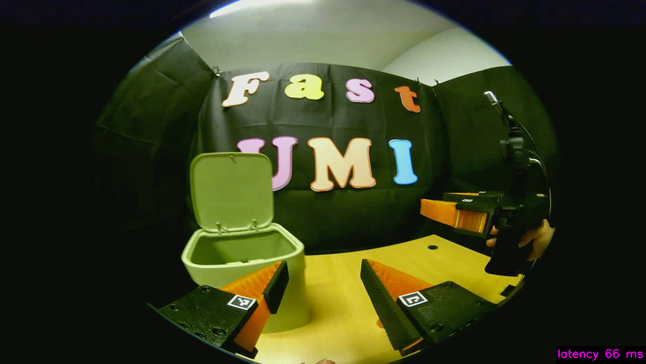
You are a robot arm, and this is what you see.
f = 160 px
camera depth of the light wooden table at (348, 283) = 0.394 meters
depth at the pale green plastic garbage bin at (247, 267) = 0.176 meters
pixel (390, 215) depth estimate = 0.800 meters
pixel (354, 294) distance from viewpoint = 0.335 meters
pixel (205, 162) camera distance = 0.273 meters
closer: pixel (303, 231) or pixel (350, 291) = pixel (350, 291)
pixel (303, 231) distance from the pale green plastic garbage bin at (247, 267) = 0.633 meters
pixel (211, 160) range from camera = 0.280 meters
